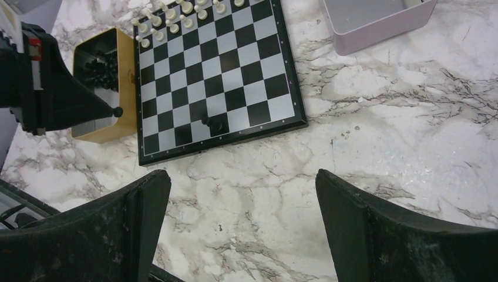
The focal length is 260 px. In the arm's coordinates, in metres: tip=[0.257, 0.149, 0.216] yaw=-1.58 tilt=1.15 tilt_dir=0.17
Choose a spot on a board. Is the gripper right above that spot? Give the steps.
Board: pixel (216, 73)
Going straight down, the gripper lands at: (304, 191)
Gap right in the image ≈ -0.119 m
Gap up in the image ≈ 0.181 m
Image right, in the arm's axes = (cos(yaw), sin(yaw)) = (cos(-1.58), sin(-1.58)) = (-0.009, -1.000)
Image up, in the arm's axes = (-sin(yaw), cos(yaw)) = (1.000, -0.009)
Move = gap right · image right + gap up · image up = -0.119 · (-0.009, -1.000) + 0.181 · (1.000, -0.009) = (0.182, 0.117) m
Target = tip + move = (0.257, 0.149) + (0.182, 0.117) = (0.439, 0.266) m
Distance to move = √(0.182² + 0.117²) = 0.216 m
Lined up (within 0.02 m)? 0.216 ≥ 0.02, so no
